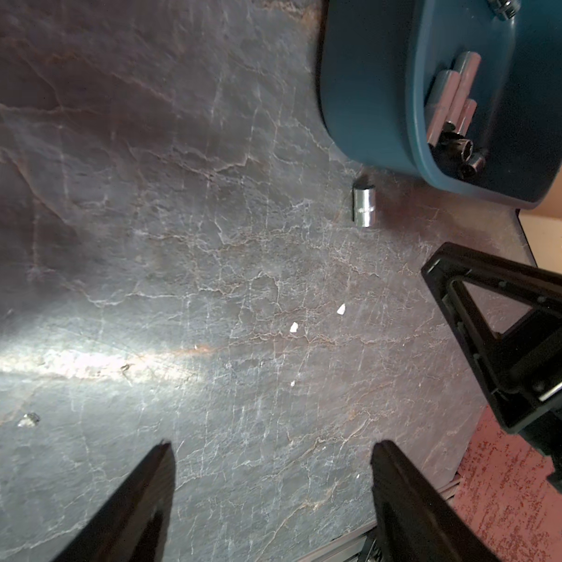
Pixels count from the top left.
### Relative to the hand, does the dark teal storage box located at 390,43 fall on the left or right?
right

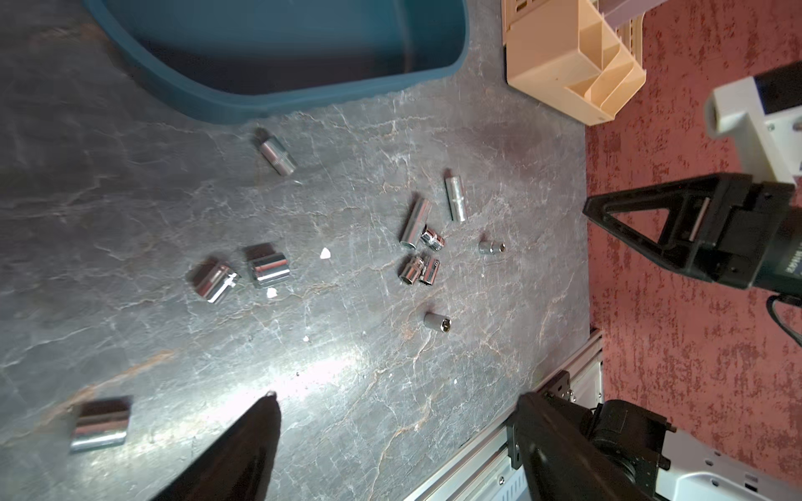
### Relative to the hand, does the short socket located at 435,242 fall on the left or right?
right

